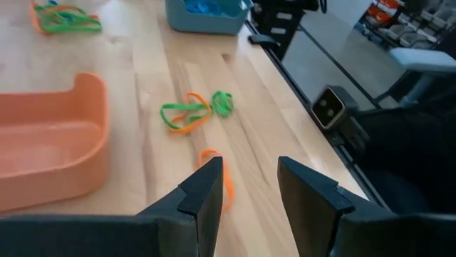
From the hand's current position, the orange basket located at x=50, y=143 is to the left.
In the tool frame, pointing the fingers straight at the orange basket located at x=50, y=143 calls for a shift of 17.8 cm left and 2.9 cm down.
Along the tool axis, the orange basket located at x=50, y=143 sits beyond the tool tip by 9.9 cm.
